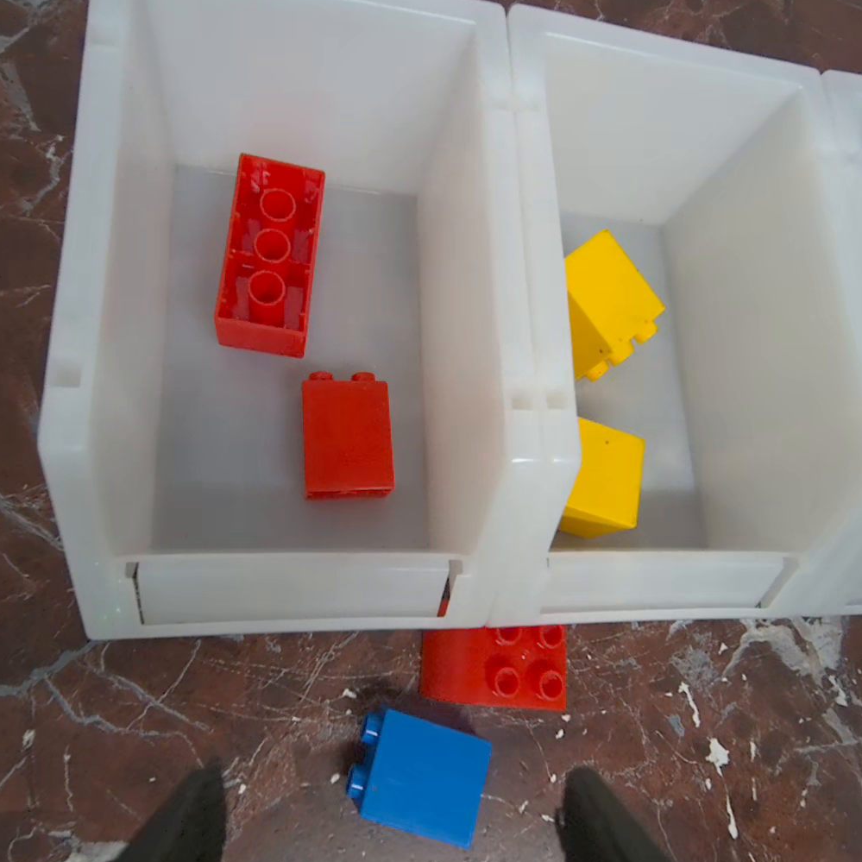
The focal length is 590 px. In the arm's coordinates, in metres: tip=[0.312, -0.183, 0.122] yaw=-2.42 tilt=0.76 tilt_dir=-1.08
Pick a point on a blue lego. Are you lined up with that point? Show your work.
Blue lego: at (424, 785)
Spot straight below the gripper: (315, 720)
Offset right in the picture ≈ 0.034 m
Offset up in the picture ≈ -0.018 m
Picture right, in the arm's axes = (cos(yaw), sin(yaw)) = (cos(-2.42), sin(-2.42)) = (-0.751, -0.661)
Picture up, in the arm's axes = (-sin(yaw), cos(yaw)) = (0.661, -0.751)
Move = offset right × picture right + offset up × picture up = 0.034 × (-0.751, -0.661) + (-0.018) × (0.661, -0.751) = (-0.037, -0.009) m
Goal = tip + move = (0.312, -0.183) + (-0.037, -0.009) = (0.275, -0.192) m
Length of the move = √((-0.037)² + (-0.009)²) = 0.038 m
Lined up (within 0.02 m)? 0.038 ≥ 0.02, so no
